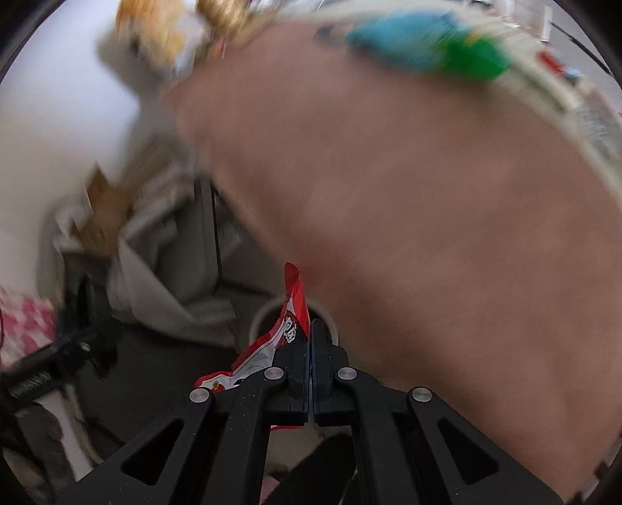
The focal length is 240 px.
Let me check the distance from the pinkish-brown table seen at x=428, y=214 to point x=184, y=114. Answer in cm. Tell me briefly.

It's about 34.6 cm.

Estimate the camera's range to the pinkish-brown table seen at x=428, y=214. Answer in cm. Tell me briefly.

The camera is 13.3 cm from the pinkish-brown table seen at x=428, y=214.

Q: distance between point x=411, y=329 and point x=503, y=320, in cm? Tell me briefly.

About 5.9 cm.

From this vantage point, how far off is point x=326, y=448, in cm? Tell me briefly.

It's 57.5 cm away.

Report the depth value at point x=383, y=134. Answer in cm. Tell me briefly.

Roughly 15.6 cm.

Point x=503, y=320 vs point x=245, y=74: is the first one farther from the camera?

No.

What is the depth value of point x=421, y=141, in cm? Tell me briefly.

14.6 cm or so.

